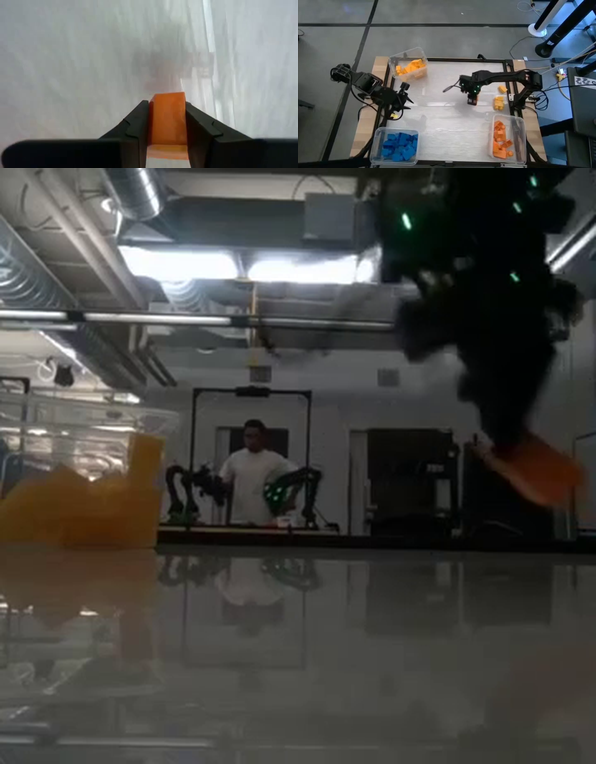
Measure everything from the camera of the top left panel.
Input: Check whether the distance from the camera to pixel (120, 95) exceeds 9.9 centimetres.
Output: Yes.
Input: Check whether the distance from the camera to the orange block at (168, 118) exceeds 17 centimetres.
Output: No.
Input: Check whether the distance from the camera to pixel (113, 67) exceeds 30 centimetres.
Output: No.
